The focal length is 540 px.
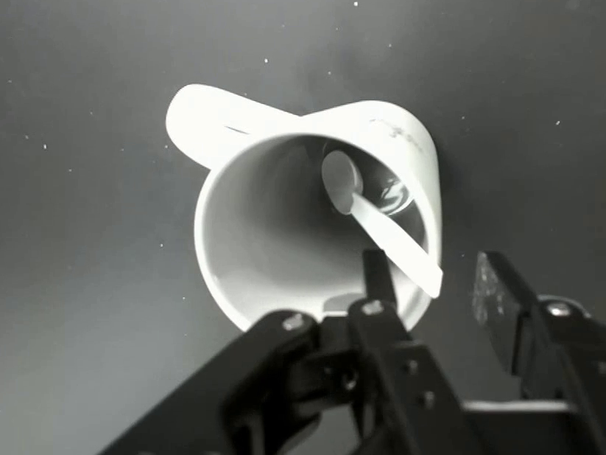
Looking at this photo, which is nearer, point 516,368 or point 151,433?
point 151,433

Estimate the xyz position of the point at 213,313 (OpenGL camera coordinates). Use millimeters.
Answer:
(-59, -56, -361)

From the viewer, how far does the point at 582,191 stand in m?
0.272

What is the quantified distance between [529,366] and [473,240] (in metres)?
0.177

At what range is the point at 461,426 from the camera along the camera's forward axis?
7.8 centimetres

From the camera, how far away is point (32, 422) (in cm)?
44.2

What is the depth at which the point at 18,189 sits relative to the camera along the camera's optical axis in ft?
1.222

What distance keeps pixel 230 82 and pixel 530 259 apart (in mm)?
194

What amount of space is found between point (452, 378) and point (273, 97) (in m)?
0.199

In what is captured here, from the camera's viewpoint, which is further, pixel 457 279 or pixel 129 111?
pixel 129 111

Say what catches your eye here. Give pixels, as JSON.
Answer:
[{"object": "white spoon", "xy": [392, 241]}]

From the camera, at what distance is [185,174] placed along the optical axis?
1.092ft

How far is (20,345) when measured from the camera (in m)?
0.419

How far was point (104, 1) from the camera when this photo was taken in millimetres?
310

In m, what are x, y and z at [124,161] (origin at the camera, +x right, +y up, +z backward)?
(-0.110, 0.041, -0.342)

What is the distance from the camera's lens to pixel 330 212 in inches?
11.79

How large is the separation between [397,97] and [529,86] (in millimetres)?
66

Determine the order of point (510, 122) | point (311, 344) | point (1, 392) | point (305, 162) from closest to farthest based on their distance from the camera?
point (311, 344) → point (510, 122) → point (305, 162) → point (1, 392)
